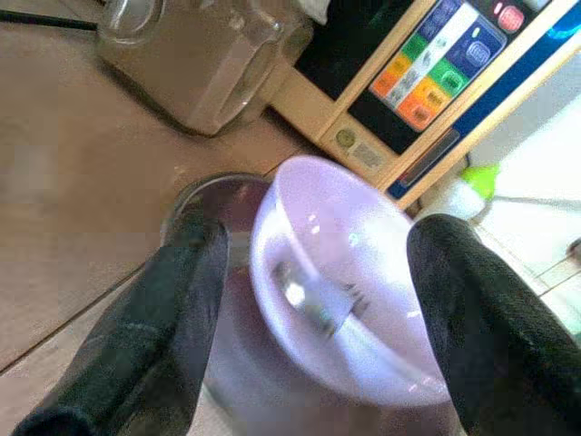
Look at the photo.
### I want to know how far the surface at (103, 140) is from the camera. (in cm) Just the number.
22.2

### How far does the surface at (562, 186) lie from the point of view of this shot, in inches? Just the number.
19.3

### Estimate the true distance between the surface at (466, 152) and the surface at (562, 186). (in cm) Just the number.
23.7

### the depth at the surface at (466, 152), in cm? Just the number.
35.8

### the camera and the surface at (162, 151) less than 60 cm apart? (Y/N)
Y

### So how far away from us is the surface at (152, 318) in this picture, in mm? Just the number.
60

